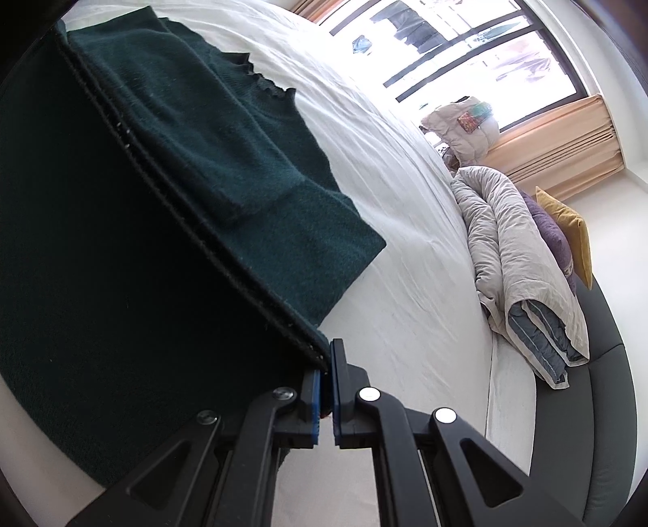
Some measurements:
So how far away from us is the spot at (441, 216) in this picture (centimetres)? Around 63.2 centimetres.
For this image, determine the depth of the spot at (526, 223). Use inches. 26.8 inches or so.
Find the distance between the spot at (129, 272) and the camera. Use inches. The spot at (129, 272) sits about 4.0 inches away.
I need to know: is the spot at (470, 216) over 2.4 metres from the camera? Nope.
